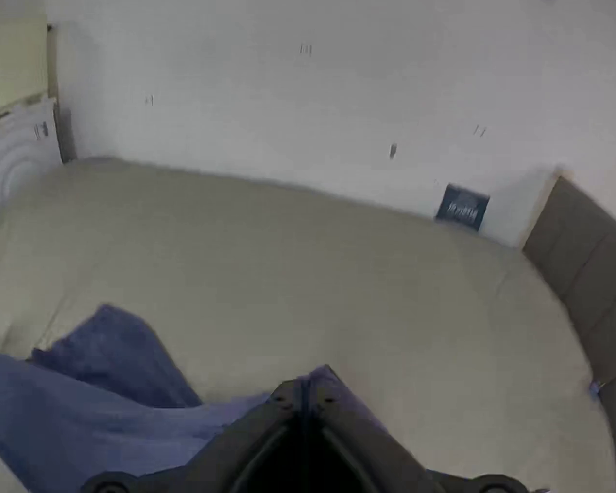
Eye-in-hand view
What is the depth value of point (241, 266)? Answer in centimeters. 59.2 centimeters
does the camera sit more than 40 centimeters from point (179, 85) yes
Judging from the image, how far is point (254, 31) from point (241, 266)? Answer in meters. 0.772 meters
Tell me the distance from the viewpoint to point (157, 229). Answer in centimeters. 66.1 centimeters
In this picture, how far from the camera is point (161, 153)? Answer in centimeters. 103.1 centimeters
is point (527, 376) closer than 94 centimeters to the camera yes
